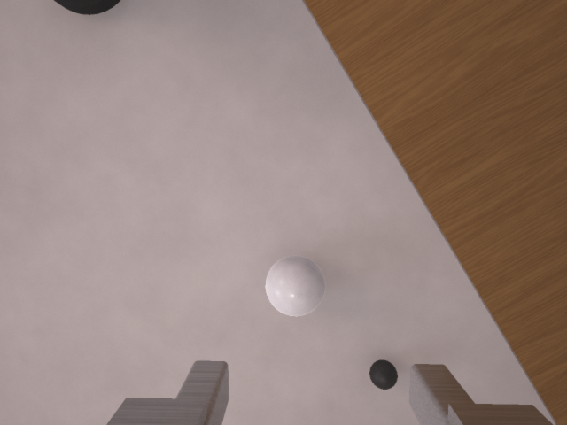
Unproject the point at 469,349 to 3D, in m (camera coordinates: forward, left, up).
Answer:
(0.380, -0.193, -0.142)

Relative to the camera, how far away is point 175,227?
1.224ft

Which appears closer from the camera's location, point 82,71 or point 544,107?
point 82,71

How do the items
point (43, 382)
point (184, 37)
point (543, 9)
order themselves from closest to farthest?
point (184, 37), point (43, 382), point (543, 9)

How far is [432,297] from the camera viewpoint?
0.374m

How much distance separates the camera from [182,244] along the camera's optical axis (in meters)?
0.375

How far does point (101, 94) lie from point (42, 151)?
0.278 feet

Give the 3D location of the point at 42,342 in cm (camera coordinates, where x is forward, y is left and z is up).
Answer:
(39.4, 25.8, -13.9)

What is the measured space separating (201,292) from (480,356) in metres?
0.297

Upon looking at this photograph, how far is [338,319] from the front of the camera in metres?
0.380

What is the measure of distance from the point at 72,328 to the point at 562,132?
1304mm

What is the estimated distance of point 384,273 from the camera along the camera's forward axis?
0.372 m

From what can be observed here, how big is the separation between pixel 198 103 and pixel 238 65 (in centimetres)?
5.3

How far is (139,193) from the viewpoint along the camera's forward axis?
37.0cm

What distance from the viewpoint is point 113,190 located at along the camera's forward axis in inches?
14.57

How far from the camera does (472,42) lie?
1.057 metres

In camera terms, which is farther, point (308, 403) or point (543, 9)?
point (543, 9)
